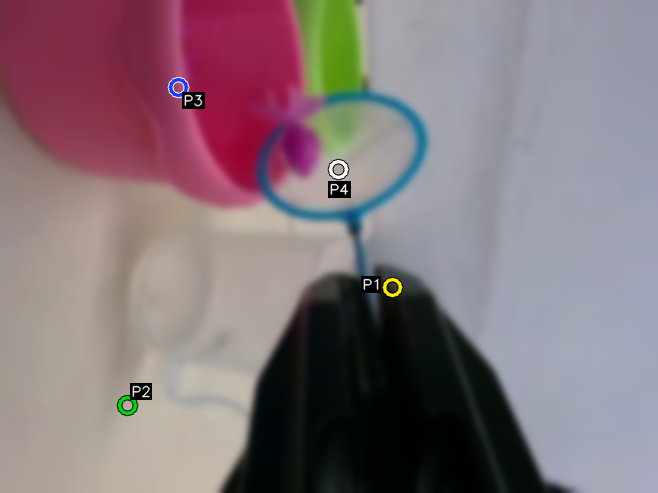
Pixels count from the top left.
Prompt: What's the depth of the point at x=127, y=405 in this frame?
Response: 25.3 cm.

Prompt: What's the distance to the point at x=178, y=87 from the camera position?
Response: 13.6 cm.

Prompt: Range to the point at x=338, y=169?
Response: 17.4 cm.

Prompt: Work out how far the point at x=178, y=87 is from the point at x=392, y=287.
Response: 10.7 cm.

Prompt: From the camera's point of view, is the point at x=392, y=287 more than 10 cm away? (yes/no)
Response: No.

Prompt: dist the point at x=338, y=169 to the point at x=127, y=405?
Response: 20.4 cm.

